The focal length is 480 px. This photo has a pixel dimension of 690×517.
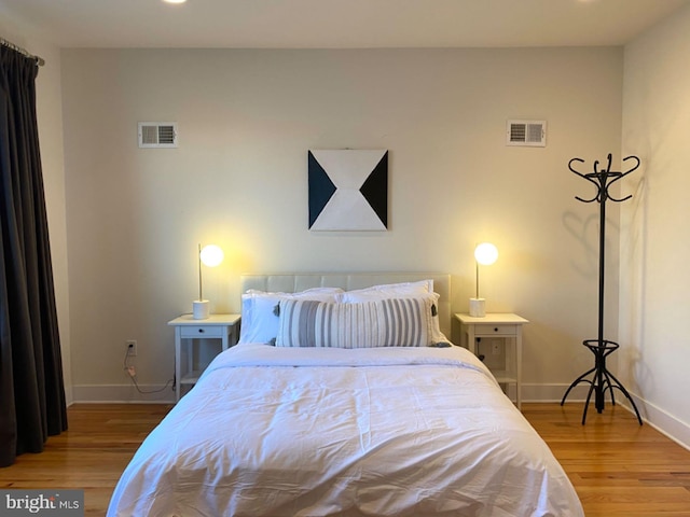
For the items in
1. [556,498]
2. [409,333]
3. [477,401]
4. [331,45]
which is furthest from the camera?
[331,45]

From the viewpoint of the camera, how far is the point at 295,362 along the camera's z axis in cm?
261

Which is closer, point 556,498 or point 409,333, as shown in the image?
point 556,498

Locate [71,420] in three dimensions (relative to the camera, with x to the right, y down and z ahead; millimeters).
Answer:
(-1868, 1109, 3307)

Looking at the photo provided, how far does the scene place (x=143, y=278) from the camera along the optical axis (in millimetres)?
3625

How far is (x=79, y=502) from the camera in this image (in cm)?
221

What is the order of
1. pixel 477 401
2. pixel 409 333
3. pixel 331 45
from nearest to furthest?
pixel 477 401
pixel 409 333
pixel 331 45

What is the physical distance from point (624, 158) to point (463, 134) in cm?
117

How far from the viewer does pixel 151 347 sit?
3654 mm

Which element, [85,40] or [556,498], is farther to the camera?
[85,40]

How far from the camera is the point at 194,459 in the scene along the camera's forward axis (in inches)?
65.9

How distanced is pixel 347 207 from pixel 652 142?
210 cm

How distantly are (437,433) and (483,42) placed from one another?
2.80 meters

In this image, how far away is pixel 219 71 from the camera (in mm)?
3549

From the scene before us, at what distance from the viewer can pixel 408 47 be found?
351 cm

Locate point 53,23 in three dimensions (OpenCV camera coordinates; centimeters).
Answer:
(-186, -150, 309)

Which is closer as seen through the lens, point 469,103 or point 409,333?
point 409,333

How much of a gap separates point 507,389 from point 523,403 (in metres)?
0.19

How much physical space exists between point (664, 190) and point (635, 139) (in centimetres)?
50

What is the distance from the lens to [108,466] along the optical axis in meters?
2.63

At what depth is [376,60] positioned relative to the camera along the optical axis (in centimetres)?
354

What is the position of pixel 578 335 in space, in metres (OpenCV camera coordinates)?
(1.76, 0.58, 3.65)

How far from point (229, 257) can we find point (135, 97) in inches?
53.6
